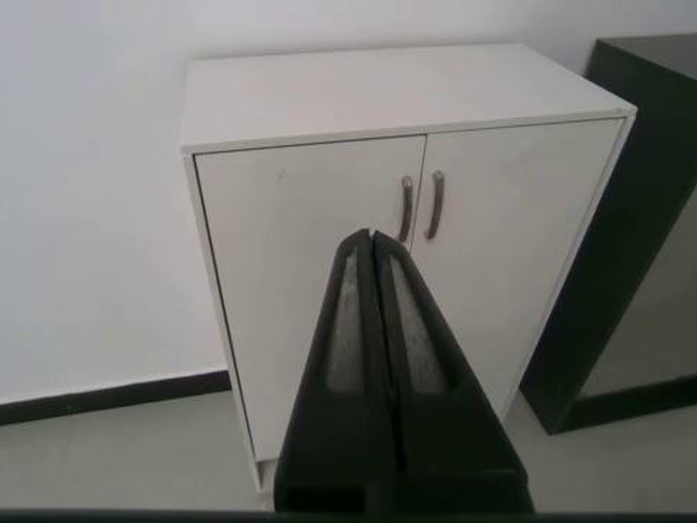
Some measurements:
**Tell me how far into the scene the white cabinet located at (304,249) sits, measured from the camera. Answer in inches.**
I'd say 21in.

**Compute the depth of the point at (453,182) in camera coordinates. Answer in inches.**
I'd estimate 21in.

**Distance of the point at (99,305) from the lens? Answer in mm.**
Maybe 872mm.

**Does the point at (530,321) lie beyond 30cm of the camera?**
yes

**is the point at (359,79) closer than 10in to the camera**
no

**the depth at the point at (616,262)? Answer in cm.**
It's 80cm away.

